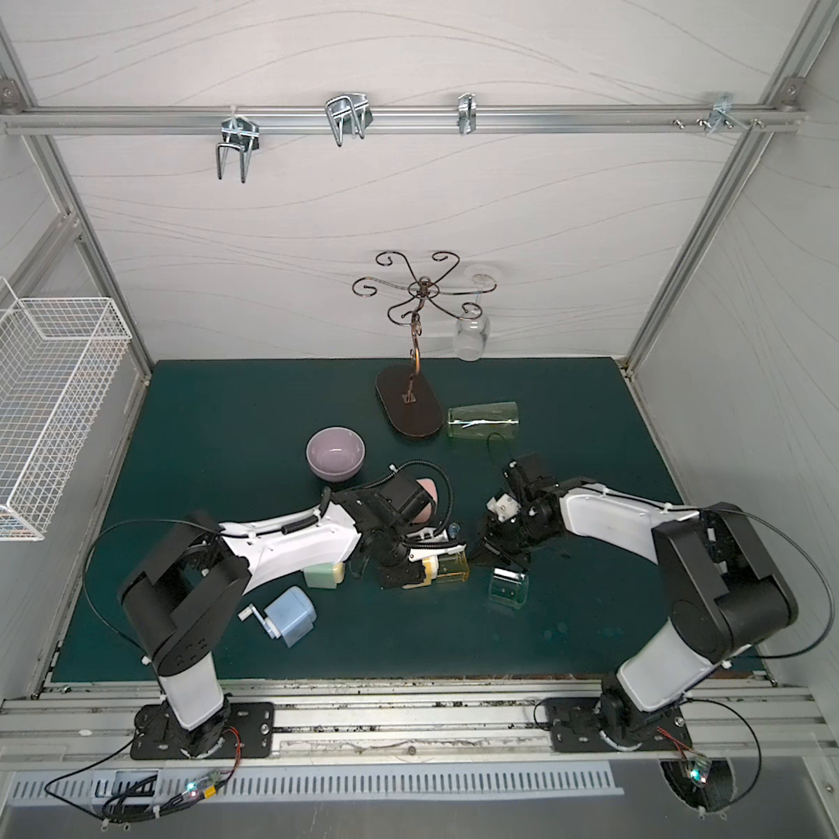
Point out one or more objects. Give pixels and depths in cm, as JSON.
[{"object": "green clear tray", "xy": [507, 586], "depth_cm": 89.6}, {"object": "clear hanging wine glass", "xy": [473, 333], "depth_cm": 101.3}, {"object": "white vent grille", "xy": [316, 784], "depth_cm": 71.2}, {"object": "copper wine glass stand", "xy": [407, 392], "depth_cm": 113.5}, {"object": "blue pencil sharpener", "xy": [290, 618], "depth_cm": 78.1}]
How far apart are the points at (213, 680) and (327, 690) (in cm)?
26.9
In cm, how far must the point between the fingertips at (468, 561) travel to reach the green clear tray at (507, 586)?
7.9
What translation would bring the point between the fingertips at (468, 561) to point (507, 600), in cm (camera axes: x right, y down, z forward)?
6.1, 5.7, -3.3
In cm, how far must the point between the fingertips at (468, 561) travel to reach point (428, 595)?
9.3
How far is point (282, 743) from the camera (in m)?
0.739
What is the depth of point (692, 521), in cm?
52.4
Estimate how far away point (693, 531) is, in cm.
49.7
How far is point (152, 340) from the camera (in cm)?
123.1
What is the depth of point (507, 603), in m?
0.875
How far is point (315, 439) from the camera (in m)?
1.018
